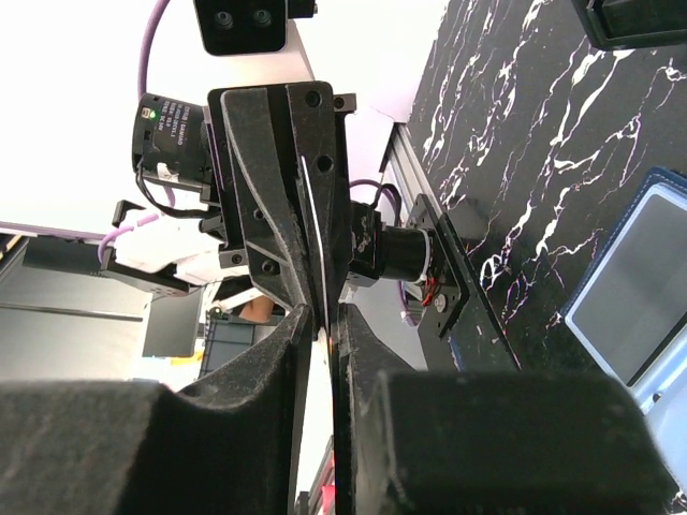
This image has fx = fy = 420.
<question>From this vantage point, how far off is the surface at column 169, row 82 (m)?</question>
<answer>0.621 m</answer>
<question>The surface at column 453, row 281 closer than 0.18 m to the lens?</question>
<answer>No</answer>
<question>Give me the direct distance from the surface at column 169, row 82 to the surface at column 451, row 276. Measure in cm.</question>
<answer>50.1 cm</answer>
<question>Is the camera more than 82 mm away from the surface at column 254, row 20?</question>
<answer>Yes</answer>
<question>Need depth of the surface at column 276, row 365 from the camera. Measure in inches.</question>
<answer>3.4 in</answer>
